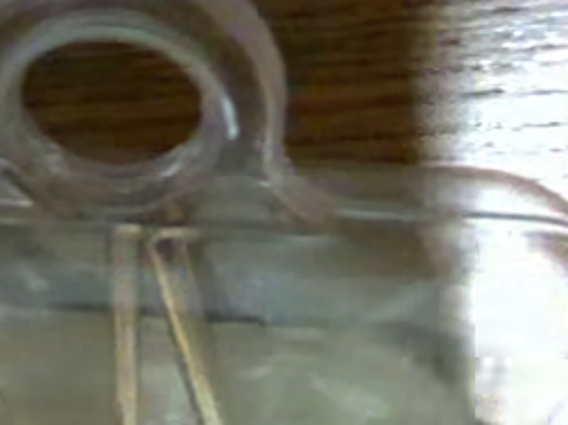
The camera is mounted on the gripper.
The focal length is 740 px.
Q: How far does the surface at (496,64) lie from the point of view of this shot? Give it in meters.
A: roughly 0.08 m
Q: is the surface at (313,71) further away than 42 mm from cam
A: yes
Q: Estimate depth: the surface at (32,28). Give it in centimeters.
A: roughly 6 cm
